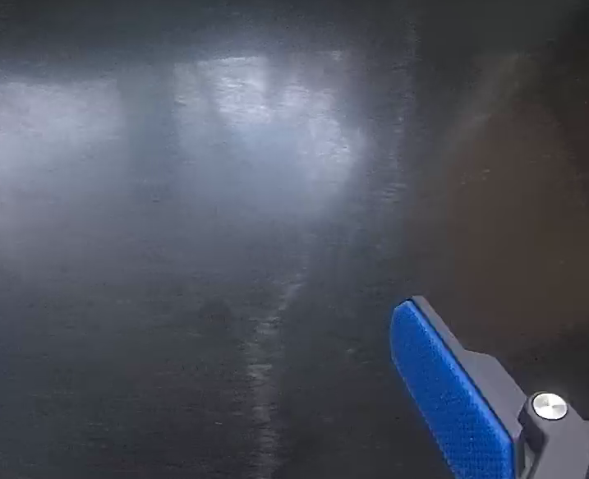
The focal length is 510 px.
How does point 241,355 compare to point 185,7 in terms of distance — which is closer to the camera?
point 241,355

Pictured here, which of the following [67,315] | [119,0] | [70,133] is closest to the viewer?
[67,315]

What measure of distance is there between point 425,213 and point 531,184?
0.084m

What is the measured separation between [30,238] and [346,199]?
15.9cm

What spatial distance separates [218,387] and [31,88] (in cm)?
19.3

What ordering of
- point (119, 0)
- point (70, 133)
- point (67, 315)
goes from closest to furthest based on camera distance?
point (67, 315) < point (70, 133) < point (119, 0)

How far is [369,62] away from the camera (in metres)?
0.301

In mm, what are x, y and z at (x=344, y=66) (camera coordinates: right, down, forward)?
(33, -103, 296)

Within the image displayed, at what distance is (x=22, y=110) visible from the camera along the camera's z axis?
0.242 m

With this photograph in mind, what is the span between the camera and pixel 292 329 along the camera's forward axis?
9.13 inches

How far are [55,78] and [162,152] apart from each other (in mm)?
81

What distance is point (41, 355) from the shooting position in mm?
202

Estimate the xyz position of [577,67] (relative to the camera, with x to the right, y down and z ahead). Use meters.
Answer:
(0.238, -0.124, 0.350)

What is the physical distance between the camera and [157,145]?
251mm

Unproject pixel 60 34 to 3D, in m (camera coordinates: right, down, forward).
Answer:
(-0.140, -0.124, 0.267)

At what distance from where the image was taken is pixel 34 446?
0.614ft

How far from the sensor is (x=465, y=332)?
0.817 ft

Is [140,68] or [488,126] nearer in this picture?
[140,68]

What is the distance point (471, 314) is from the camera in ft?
0.830

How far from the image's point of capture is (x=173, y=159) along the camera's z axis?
25.0 cm

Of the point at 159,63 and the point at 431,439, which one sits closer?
the point at 431,439

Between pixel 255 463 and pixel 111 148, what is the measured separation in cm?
17.1

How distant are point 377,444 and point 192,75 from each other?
0.218m
